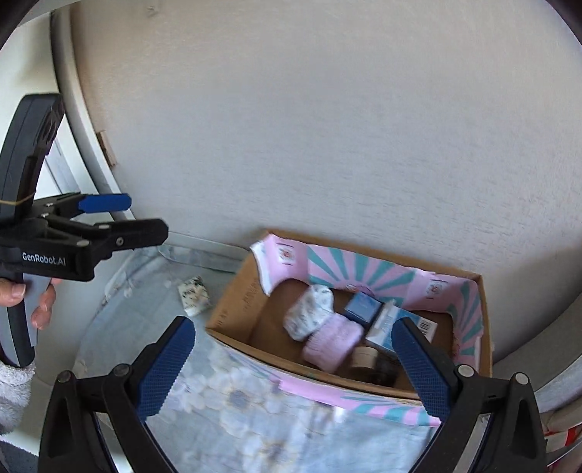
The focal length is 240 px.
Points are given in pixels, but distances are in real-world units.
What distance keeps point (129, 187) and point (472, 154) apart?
0.570 meters

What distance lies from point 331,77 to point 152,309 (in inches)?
17.37

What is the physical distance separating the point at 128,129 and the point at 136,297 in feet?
1.039

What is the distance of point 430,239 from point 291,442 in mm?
310

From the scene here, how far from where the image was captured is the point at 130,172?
379 mm

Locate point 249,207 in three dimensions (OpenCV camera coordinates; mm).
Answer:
(-62, -44, 352)

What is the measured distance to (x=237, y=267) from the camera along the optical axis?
1.360ft

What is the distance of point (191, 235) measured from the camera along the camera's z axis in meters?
0.444

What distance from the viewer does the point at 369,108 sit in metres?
0.198

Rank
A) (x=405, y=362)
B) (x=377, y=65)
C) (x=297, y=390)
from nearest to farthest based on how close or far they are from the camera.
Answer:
(x=405, y=362)
(x=377, y=65)
(x=297, y=390)

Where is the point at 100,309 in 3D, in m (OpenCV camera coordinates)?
(-0.398, 0.147, 0.359)

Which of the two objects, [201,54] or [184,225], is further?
[184,225]

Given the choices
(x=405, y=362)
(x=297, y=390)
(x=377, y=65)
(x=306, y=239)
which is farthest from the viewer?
(x=306, y=239)

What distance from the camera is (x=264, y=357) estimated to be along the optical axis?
8.31 inches

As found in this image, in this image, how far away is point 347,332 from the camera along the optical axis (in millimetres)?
282

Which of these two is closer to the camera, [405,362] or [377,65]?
[405,362]

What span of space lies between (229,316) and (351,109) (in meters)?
0.271

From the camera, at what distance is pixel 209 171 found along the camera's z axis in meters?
0.330

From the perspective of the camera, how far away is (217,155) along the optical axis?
0.306 metres

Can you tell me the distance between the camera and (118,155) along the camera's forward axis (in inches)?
14.11

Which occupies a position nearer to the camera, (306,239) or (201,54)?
(201,54)

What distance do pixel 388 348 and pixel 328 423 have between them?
0.396ft

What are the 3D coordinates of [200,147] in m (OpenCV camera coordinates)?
(-0.129, -0.129, 0.305)
